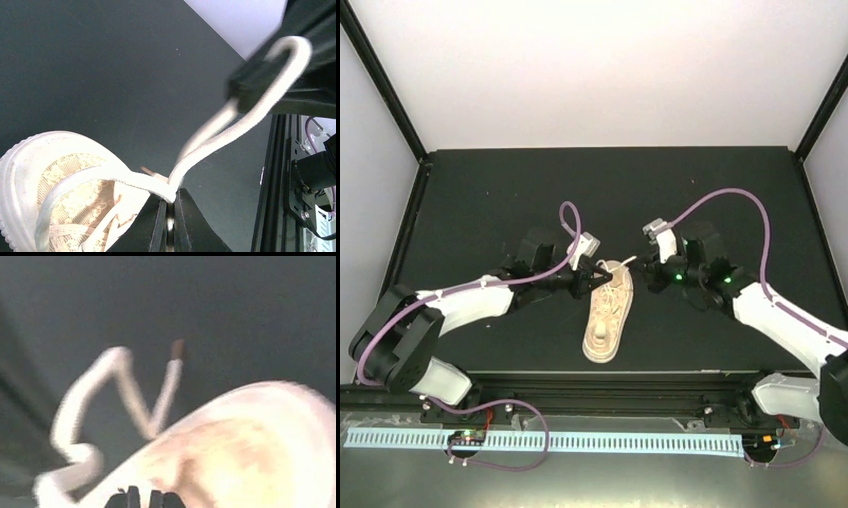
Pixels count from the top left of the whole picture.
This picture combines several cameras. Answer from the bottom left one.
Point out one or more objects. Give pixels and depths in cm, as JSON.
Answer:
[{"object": "brown aglet", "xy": [176, 351], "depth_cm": 31.1}]

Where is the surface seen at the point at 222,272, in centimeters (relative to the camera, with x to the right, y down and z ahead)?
(3.8, -7.7, 32.8)

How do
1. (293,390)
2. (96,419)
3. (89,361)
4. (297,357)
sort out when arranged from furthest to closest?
(89,361) > (96,419) > (297,357) > (293,390)

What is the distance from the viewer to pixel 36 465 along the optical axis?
13.7 cm

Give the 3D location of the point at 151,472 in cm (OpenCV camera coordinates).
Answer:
(-0.8, 4.2, 22.5)

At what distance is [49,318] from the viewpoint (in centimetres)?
36.7

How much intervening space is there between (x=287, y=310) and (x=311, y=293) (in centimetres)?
1.8

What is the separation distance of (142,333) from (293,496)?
0.167 m

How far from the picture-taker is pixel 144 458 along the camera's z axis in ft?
0.757

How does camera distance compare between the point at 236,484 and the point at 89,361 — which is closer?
the point at 236,484

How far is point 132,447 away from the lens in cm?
29.1

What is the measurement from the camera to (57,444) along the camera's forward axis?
5.49 inches

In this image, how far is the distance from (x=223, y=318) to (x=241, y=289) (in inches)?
0.96

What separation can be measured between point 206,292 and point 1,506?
7.80 inches

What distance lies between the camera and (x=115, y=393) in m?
0.313

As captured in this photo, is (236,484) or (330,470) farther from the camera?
(236,484)

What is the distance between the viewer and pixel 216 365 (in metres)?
0.296

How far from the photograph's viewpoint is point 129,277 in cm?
35.6
